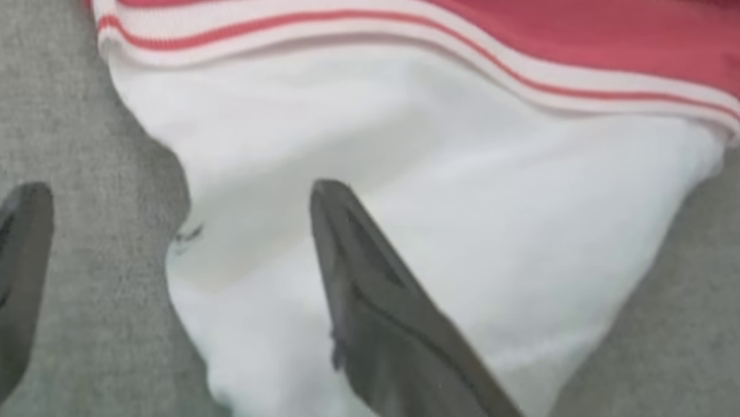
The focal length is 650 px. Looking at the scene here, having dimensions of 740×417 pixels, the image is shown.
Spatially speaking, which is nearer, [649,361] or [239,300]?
[239,300]

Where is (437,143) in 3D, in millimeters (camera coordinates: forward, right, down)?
(150, 14, -14)

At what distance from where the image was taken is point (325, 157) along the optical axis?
0.13 metres

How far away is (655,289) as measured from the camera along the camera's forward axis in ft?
0.53

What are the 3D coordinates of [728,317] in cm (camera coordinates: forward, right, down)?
(16.7, 7.4, 2.3)

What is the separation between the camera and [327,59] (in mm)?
147

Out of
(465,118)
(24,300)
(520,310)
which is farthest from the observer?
(465,118)

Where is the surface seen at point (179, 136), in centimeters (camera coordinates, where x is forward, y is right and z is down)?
(12.2, -3.6, -1.4)

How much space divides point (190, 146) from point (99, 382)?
4.6cm

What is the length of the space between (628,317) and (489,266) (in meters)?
0.04

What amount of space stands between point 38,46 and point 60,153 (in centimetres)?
3.0

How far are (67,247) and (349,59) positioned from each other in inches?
2.93

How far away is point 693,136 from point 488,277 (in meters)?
0.07

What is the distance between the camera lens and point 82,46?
0.13 m

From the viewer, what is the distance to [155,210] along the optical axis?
0.397 feet

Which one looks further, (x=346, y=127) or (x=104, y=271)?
(x=346, y=127)

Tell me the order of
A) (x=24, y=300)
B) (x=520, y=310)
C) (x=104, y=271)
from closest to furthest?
1. (x=24, y=300)
2. (x=104, y=271)
3. (x=520, y=310)

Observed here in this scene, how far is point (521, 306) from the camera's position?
0.444ft

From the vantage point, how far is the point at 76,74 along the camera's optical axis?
5.08 inches

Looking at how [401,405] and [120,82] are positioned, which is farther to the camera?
[120,82]

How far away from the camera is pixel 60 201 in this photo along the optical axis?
0.11 metres

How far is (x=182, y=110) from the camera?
128mm
